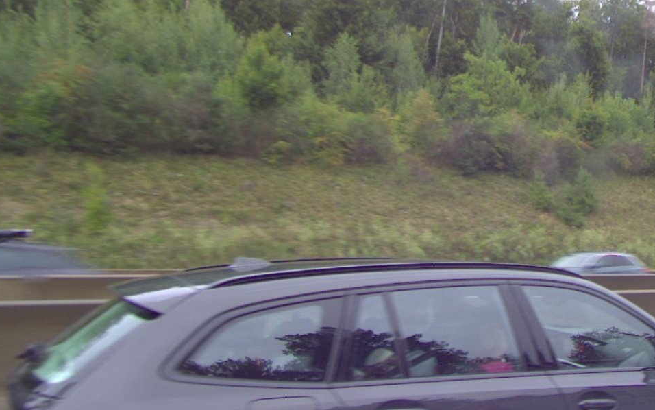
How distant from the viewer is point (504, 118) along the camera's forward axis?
137 ft

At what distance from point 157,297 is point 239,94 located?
35836 mm

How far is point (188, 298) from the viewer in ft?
8.15

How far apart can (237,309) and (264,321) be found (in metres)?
0.12

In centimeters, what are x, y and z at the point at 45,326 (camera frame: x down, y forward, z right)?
(50, 314, -118)

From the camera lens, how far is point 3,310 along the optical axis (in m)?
2.26

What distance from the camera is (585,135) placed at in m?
47.7

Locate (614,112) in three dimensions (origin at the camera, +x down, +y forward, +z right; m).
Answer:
(-9.22, 65.34, 29.07)

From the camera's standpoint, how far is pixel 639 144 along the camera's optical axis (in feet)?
163

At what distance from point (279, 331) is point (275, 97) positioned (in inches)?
1375

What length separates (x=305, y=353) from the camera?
101 inches

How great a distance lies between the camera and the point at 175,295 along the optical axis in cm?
249

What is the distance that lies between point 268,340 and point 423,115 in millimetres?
39697

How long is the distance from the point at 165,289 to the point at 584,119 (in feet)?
163

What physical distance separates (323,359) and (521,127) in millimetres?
41797

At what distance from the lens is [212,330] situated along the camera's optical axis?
3.76m

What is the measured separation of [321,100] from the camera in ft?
123

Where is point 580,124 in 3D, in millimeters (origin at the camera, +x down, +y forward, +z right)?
(-5762, 47086, 18328)
